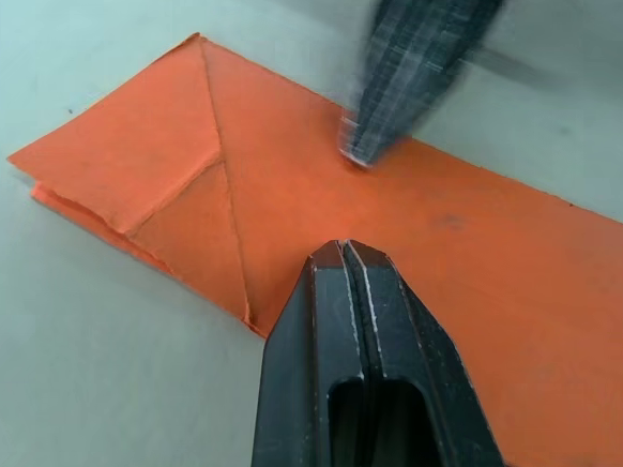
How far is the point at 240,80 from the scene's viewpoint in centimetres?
12.1

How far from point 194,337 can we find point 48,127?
0.220 ft

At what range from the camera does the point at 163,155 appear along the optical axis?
0.104 metres

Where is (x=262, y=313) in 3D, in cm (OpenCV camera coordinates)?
(-1.0, 1.7, 9.1)

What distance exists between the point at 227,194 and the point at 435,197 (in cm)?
5.5

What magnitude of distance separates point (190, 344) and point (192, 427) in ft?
0.054

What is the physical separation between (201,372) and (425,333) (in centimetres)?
4.8

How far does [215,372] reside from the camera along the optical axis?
8.7 centimetres

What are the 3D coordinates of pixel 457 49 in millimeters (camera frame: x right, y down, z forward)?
(37, -46, 105)

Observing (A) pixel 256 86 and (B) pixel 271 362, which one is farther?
(A) pixel 256 86

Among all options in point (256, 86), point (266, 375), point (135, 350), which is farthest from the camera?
point (256, 86)

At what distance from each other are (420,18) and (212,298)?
3.33 inches

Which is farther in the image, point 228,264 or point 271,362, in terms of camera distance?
point 228,264

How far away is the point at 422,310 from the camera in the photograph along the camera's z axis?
6.8 centimetres

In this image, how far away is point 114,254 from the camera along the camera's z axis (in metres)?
0.095

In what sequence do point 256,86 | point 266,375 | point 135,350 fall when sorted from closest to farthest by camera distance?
point 266,375, point 135,350, point 256,86

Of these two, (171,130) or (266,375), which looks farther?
(171,130)

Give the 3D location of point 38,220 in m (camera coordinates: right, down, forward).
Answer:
(-0.063, -0.003, 0.096)

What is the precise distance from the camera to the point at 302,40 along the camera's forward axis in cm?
13.8

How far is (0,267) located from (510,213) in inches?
5.10

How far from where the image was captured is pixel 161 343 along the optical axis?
3.49 inches

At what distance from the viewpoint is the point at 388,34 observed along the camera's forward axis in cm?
10.7

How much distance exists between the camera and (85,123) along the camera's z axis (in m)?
0.107
